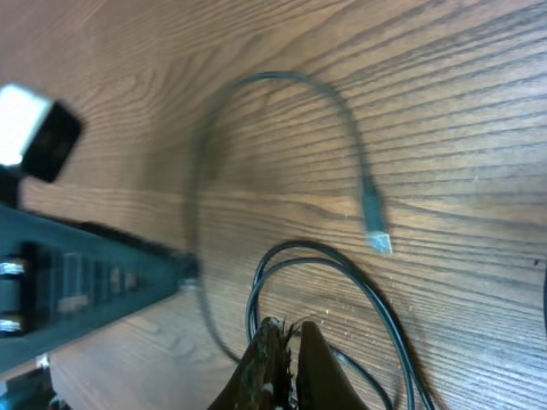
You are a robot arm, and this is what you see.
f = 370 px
Which would the camera see as farther away: the surface at [350, 391] or the surface at [409, 333]? Answer: surface at [409, 333]
Camera-to-surface at [455, 320] range? (in inches) Answer: 8.0
If I drew a straight line from the surface at [316, 360] to the surface at [350, 391], how long would it be? (in inches) Answer: 0.4
Check which of the surface at [324, 295] and the surface at [316, 360] is farther from the camera. Answer: surface at [324, 295]
Compare the depth of the surface at [207, 95] and the surface at [35, 153]; which is closer to the camera? Answer: surface at [35, 153]
Straight-line distance, the surface at [35, 153] to the surface at [455, 320]? (in inches) Answer: 9.6
